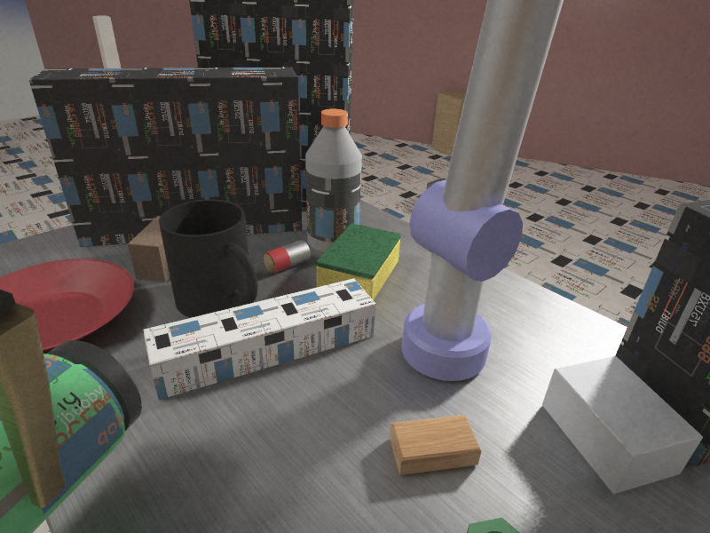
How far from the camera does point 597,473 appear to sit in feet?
1.167

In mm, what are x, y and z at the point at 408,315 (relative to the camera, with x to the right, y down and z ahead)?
(50, 46, 455)

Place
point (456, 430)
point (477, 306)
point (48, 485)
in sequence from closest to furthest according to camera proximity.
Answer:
point (48, 485)
point (456, 430)
point (477, 306)

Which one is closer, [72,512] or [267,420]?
[72,512]

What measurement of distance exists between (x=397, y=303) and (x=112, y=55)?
1900 millimetres

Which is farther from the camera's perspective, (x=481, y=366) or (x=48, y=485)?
(x=481, y=366)

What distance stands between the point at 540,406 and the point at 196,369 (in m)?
0.289

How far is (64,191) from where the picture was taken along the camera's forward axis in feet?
1.853

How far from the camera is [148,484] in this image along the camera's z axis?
13.32 inches

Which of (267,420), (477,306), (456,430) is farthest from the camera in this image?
(477,306)

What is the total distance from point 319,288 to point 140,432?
0.196 m

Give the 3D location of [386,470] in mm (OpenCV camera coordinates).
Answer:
(23, 148, 354)

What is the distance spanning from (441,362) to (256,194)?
332 millimetres

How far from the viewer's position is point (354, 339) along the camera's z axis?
18.48 inches

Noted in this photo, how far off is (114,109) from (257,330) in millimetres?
309

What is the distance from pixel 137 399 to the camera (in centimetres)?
30.3

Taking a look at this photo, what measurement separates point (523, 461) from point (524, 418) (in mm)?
42

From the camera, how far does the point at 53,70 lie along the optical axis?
53.8 centimetres

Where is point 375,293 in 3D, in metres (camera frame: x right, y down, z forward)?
(0.023, 0.029, 0.530)

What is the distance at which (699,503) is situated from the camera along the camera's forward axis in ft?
1.117

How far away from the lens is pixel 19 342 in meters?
0.183

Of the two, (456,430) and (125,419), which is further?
(456,430)

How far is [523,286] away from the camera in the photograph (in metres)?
0.563
